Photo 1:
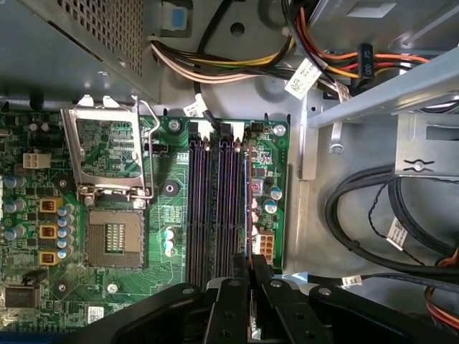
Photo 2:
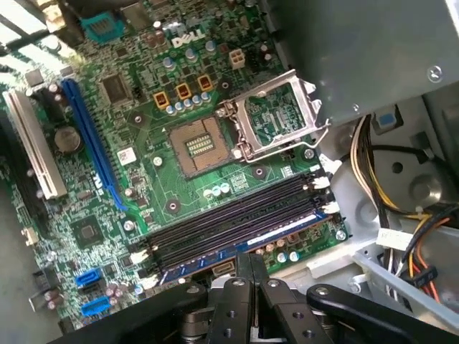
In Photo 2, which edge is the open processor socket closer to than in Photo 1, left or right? right
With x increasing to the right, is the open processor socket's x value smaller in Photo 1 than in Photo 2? yes
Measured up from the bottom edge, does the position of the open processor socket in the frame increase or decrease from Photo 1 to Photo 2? increase
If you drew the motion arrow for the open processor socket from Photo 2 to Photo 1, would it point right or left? left
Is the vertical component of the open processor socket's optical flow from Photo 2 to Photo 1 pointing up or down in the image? down
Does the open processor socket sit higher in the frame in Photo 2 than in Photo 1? yes
